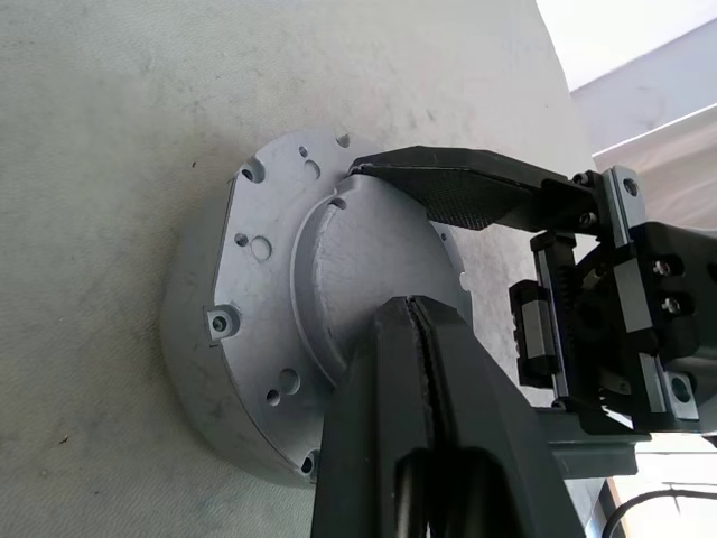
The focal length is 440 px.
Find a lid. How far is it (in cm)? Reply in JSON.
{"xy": [263, 325], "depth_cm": 9.2}
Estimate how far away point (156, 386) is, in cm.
11.1
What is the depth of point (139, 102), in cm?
12.8
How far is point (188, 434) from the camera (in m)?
0.114
